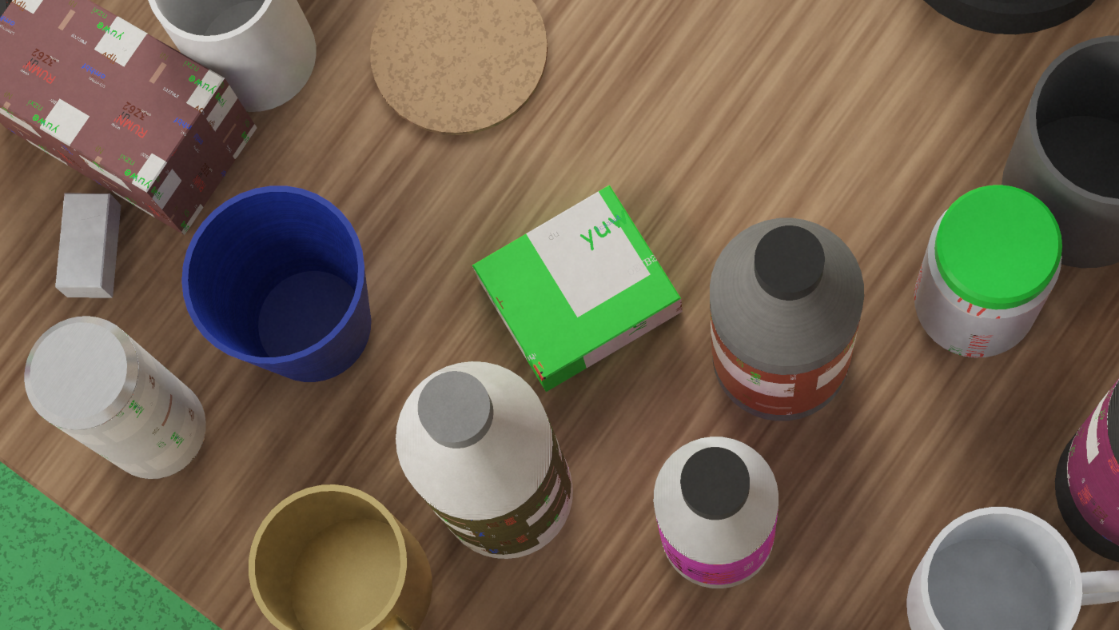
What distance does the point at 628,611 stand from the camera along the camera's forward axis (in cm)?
102.9

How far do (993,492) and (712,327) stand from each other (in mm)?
176

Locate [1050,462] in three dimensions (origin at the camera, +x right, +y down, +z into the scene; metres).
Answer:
(0.243, 0.073, 1.031)

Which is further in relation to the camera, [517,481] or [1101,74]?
[1101,74]

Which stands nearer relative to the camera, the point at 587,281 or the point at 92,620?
the point at 587,281

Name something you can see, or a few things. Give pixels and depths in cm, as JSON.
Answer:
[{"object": "can", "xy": [114, 397], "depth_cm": 93.9}, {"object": "cup", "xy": [280, 283], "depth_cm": 108.3}]

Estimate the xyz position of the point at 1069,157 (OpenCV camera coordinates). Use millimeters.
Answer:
(262, -80, 1066)

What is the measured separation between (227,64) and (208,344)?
0.15m

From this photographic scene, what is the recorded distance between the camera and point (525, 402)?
902mm

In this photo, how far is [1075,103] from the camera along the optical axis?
105.2 cm

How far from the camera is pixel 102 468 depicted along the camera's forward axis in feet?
3.51

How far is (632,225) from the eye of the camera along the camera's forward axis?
3.451ft

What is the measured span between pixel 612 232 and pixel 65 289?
0.29 meters

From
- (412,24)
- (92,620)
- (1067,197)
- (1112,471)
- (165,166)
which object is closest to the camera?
(1112,471)

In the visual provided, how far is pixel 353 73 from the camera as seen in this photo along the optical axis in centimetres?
111.4

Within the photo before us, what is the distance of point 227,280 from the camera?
1.04 metres

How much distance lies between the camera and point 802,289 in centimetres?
88.6

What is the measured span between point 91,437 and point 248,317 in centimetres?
13.3
